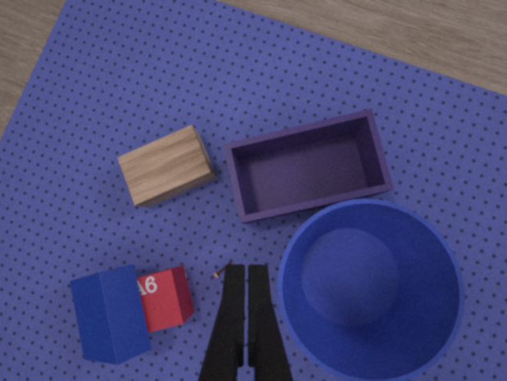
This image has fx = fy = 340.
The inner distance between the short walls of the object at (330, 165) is 12.0 centimeters.
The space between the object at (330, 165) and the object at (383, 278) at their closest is 0.4 centimeters.
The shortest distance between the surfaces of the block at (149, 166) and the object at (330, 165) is 2.0 centimeters.
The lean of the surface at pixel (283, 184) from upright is 90°.
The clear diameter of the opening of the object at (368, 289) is 13.1 centimeters.
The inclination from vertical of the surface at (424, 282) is 16°.
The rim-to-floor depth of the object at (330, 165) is 5.3 centimeters.
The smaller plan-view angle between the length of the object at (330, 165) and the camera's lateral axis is 12°.
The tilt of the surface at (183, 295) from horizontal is 90°.
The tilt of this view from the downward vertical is 8°.
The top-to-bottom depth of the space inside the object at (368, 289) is 7.3 centimeters.
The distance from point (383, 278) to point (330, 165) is 12.0 centimeters.
